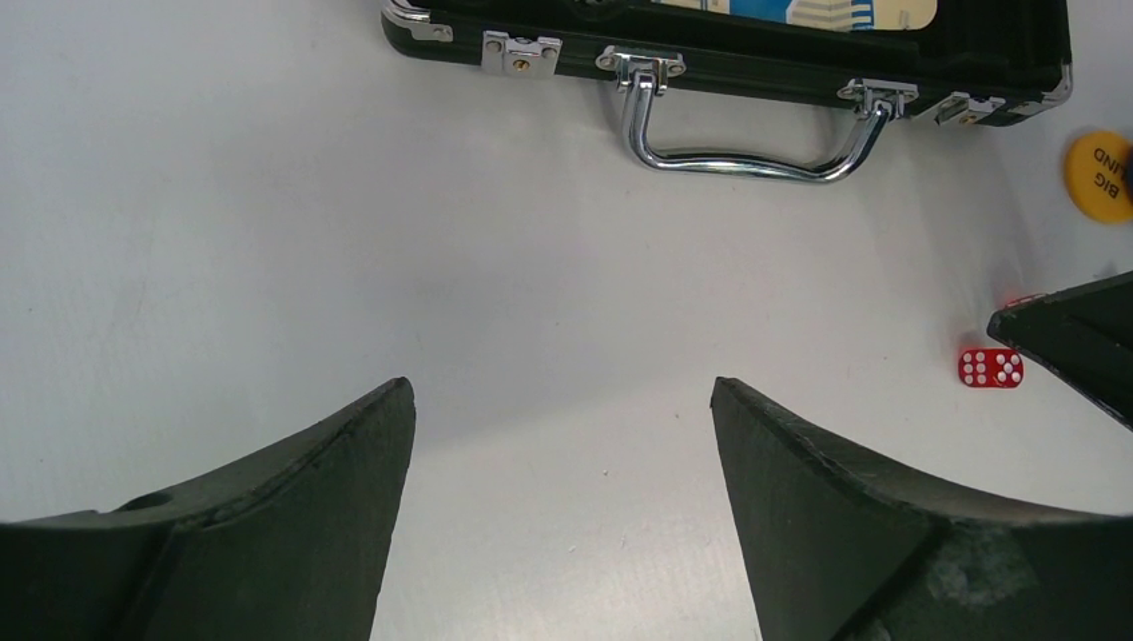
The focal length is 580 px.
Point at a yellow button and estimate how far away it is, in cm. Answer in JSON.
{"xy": [1098, 150], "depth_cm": 29.7}
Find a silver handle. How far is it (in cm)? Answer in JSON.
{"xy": [643, 67], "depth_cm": 21.9}
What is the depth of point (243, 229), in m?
0.211
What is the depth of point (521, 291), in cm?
23.0
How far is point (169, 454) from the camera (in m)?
0.197
